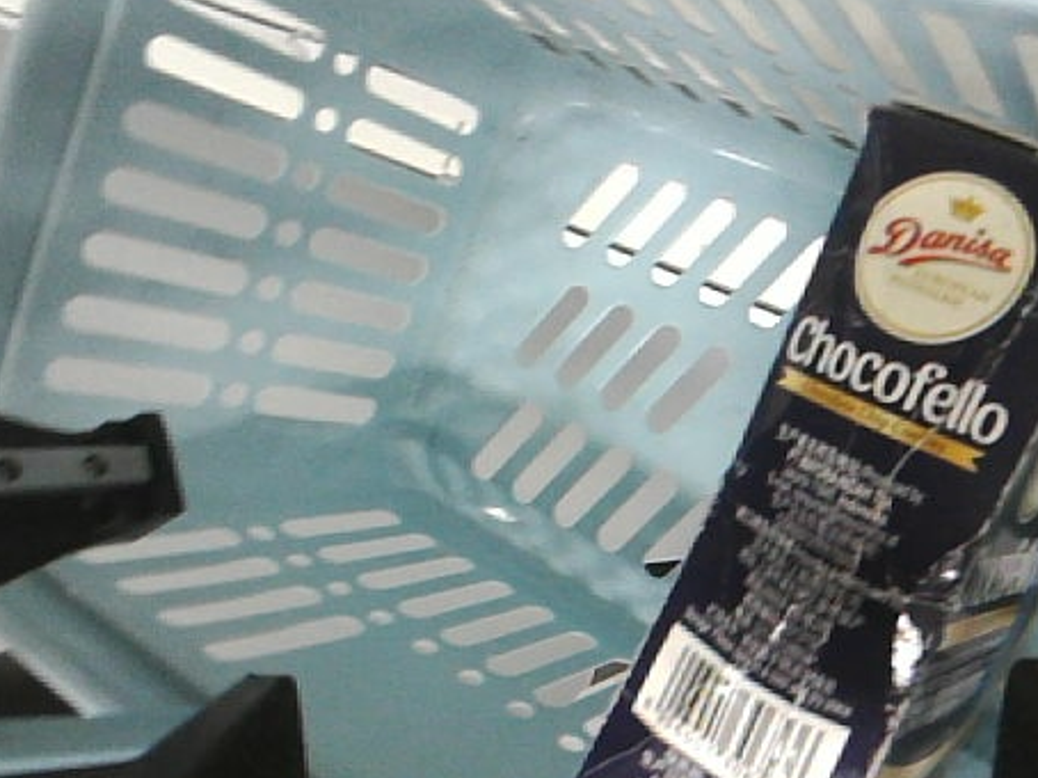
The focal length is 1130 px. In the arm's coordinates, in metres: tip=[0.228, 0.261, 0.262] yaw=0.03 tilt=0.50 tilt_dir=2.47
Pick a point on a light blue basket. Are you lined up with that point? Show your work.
Light blue basket: pixel (444, 241)
Spot straight below the gripper: (745, 674)
Error right in the image ≈ -0.156 m
Error up in the image ≈ 0.089 m
Image right, in the arm's axes = (cos(yaw), sin(yaw)) = (cos(0.03), sin(0.03)) = (1.000, 0.030)
Image up, in the arm's axes = (-sin(yaw), cos(yaw)) = (-0.030, 1.000)
Move = error right × image right + error up × image up = -0.156 × (1.000, 0.030) + 0.089 × (-0.030, 1.000) = (-0.159, 0.084) m
New position = tip + move = (0.228, 0.261) + (-0.159, 0.084) = (0.069, 0.345) m
Length of the move = √((-0.159)² + 0.084²) = 0.180 m
Lined up (within 0.02 m)? 0.180 ≥ 0.02, so no
